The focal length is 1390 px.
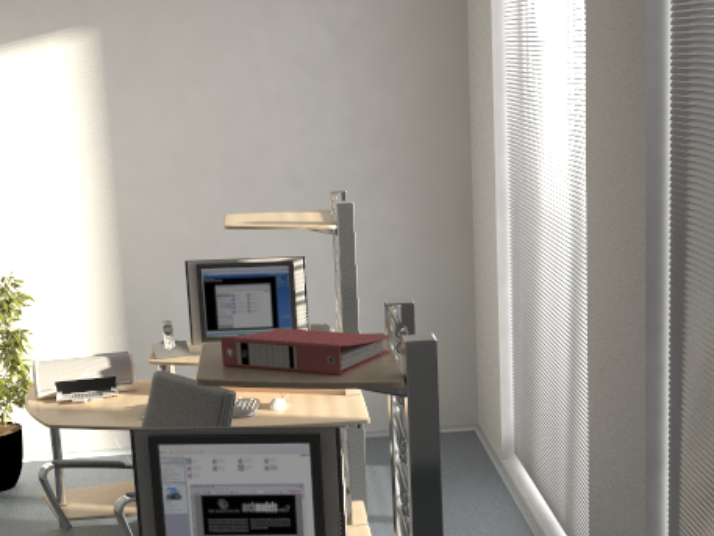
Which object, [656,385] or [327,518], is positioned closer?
[327,518]

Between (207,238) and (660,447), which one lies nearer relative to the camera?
(660,447)

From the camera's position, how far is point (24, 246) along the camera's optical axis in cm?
769

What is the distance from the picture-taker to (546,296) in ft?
20.3

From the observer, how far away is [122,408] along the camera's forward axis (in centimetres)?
597

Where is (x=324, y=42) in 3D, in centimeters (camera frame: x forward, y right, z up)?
(763, -17, 121)

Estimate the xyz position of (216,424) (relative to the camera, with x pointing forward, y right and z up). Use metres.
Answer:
(4.87, -0.49, -0.55)

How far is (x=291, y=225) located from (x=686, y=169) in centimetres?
228

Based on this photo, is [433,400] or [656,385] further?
[656,385]

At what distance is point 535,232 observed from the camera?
20.9ft

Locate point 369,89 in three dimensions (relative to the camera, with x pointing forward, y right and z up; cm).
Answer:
(768, 7, 97)

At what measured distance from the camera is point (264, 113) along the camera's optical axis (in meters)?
7.66

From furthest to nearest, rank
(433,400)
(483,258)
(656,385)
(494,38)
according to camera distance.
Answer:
(483,258), (494,38), (656,385), (433,400)

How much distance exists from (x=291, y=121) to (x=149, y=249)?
1045 millimetres

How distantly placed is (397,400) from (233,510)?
0.52 meters

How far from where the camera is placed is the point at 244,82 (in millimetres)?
7628

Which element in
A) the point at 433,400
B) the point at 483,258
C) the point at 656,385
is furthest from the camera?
the point at 483,258

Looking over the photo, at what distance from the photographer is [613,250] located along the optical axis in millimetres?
4635

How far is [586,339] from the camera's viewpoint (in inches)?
211

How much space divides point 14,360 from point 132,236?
93cm

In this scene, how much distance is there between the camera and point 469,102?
773 cm

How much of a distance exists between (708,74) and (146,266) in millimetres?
4541

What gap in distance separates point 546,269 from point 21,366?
113 inches
